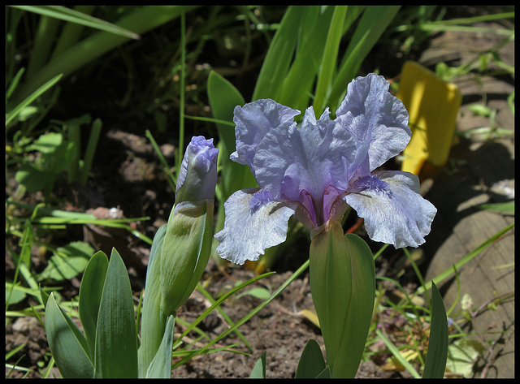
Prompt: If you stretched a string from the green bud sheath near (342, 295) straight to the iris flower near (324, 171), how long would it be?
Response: 4.6 centimetres

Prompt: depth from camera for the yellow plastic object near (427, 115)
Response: 45.5 centimetres

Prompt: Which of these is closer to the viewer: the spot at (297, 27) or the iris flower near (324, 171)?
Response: The iris flower near (324, 171)

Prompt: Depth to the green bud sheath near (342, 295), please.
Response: 27.8 centimetres

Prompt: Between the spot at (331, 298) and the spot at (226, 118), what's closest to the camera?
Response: The spot at (331, 298)

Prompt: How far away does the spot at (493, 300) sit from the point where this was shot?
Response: 38.0 centimetres

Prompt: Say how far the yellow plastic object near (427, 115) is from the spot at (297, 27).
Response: 10.6 centimetres

